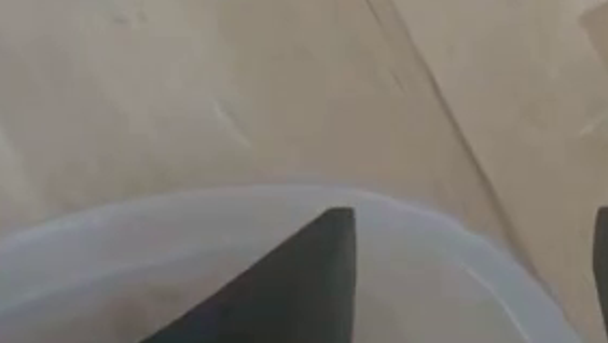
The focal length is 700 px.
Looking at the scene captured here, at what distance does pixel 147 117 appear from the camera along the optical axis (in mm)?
168

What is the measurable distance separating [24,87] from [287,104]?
5.8 cm

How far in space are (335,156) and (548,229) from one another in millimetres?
61

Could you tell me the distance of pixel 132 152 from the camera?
16.8cm

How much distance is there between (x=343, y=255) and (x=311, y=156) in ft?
0.272

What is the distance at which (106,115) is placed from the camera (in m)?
0.167

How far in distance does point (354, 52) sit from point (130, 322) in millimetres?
81

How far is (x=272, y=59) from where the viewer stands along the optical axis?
17.2 centimetres

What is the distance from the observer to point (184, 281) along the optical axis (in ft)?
0.550

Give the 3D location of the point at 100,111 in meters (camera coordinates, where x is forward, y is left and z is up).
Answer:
(0.167, 0.045, 0.014)

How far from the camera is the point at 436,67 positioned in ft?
0.582

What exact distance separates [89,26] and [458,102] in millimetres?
90

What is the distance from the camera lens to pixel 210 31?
0.171m

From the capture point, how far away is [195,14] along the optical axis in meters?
0.170

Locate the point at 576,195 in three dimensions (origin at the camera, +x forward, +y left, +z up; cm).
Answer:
(18.2, -7.4, -0.7)

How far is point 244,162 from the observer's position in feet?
0.561

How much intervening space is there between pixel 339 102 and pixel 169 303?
61 mm

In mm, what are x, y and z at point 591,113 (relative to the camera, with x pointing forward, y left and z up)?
(183, -79, 16)
